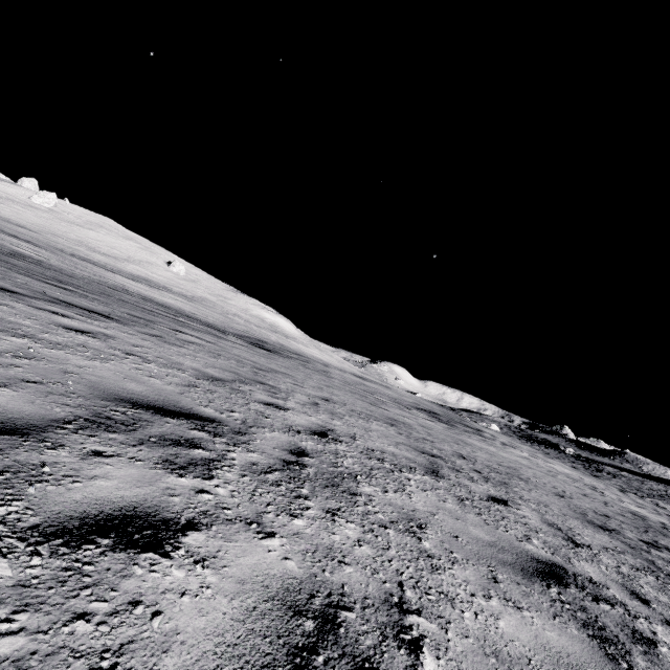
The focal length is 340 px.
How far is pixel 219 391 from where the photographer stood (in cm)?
516

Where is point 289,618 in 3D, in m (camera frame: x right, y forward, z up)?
(-0.20, 1.50, -1.27)

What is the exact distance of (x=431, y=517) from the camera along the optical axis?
3.53 m

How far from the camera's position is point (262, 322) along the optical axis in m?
66.5

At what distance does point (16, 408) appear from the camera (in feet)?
7.45

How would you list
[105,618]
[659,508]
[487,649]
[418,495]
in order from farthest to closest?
1. [659,508]
2. [418,495]
3. [487,649]
4. [105,618]

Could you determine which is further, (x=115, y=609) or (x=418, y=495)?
(x=418, y=495)

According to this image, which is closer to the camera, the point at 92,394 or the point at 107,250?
the point at 92,394

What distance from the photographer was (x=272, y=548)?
1938 millimetres

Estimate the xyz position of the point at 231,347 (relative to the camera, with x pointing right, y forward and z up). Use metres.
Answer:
(-4.05, 13.17, -0.47)

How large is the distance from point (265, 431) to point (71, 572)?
2.81 m

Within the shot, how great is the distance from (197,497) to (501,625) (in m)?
2.09

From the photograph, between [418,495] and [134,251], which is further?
[134,251]

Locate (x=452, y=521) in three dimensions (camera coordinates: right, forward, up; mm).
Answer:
(1291, 3672, -2048)

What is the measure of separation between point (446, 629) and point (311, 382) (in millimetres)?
10555

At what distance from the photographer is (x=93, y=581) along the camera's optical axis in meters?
1.29

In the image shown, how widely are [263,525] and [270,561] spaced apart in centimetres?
33

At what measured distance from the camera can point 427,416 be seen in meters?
22.4

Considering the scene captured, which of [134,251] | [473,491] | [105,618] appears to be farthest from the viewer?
[134,251]

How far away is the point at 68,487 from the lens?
5.70 ft

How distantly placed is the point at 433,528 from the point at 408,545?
728 mm

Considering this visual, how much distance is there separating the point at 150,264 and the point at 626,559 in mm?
71882

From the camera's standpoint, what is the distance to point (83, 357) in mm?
3996
